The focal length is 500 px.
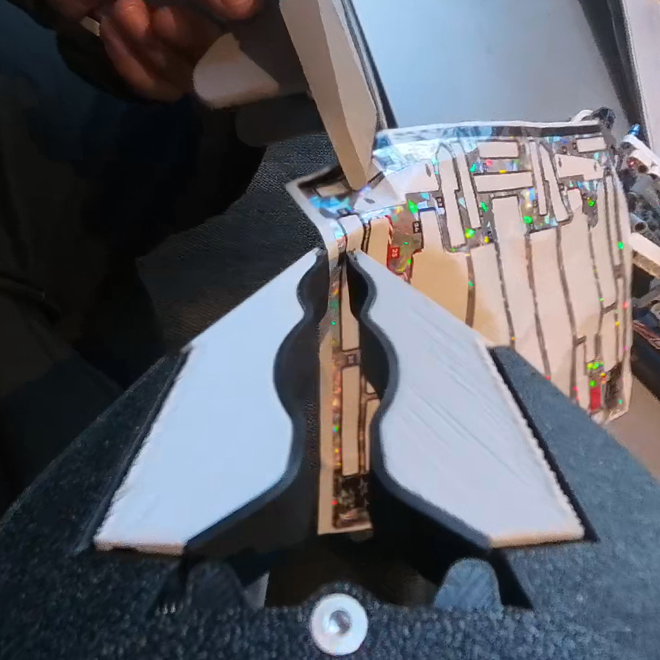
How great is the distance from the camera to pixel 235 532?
0.220ft

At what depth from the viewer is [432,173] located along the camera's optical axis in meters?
0.17

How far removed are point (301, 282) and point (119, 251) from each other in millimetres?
238

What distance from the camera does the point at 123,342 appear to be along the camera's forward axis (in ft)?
1.19

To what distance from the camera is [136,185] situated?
311mm

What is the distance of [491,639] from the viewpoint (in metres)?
0.05

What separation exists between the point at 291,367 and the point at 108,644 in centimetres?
5.2

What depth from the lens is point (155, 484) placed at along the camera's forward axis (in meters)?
0.07

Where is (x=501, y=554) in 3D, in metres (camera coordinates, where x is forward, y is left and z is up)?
(0.064, -0.022, -0.028)

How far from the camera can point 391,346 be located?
98 mm

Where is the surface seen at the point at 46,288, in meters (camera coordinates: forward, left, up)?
(0.274, 0.154, 0.024)

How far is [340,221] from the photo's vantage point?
0.15 meters

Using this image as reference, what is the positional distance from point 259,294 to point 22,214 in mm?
219

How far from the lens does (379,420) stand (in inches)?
3.26

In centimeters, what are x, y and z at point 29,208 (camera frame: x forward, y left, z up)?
(26.8, 16.1, 6.6)
